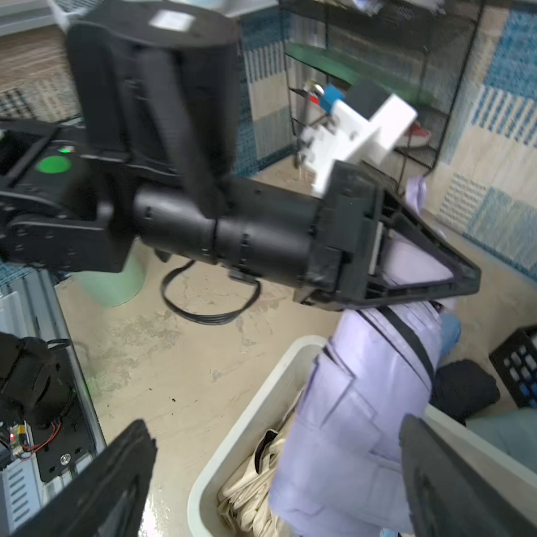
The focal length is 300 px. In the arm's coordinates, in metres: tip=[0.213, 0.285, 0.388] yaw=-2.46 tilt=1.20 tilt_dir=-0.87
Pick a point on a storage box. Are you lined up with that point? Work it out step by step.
Storage box: at (257, 404)
Where the gripper would land if it went straight down: (287, 493)
Error right in the picture ≈ -0.035 m
Error up in the picture ≈ 0.089 m
Picture right, in the arm's axes = (cos(yaw), sin(yaw)) = (cos(-2.46), sin(-2.46)) = (-0.777, -0.630)
Picture up, in the arm's axes = (-sin(yaw), cos(yaw)) = (0.630, -0.777)
Move = error right × picture right + error up × picture up = -0.035 × (-0.777, -0.630) + 0.089 × (0.630, -0.777) = (0.083, -0.047) m
Target = tip + move = (0.213, 0.285) + (0.083, -0.047) = (0.296, 0.238) m
Length of the move = √(0.083² + (-0.047)²) = 0.095 m
Lined up (within 0.02 m)? 0.095 ≥ 0.02, so no
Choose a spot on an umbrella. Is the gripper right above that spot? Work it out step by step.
Umbrella: at (364, 408)
Where the gripper would land if it went straight down: (287, 493)
Error right in the picture ≈ 0.043 m
Error up in the picture ≈ 0.033 m
Picture right, in the arm's axes = (cos(yaw), sin(yaw)) = (cos(-2.46), sin(-2.46)) = (-0.777, -0.630)
Picture up, in the arm's axes = (-sin(yaw), cos(yaw)) = (0.630, -0.777)
Move = error right × picture right + error up × picture up = 0.043 × (-0.777, -0.630) + 0.033 × (0.630, -0.777) = (-0.013, -0.053) m
Target = tip + move = (0.213, 0.285) + (-0.013, -0.053) = (0.200, 0.232) m
Length of the move = √((-0.013)² + (-0.053)²) = 0.055 m
Lined up (within 0.02 m)? 0.055 ≥ 0.02, so no
